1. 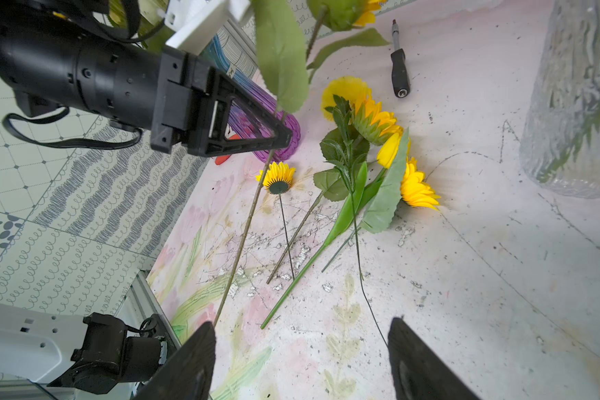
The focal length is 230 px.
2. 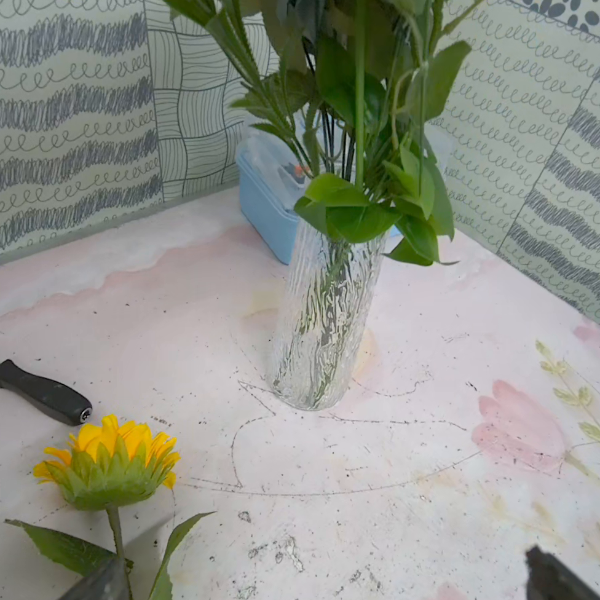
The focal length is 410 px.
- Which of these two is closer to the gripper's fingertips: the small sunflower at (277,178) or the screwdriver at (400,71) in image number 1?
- the small sunflower
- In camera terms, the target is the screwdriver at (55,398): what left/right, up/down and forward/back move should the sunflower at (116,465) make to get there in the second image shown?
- left by 80 mm, up by 36 mm, forward by 58 mm
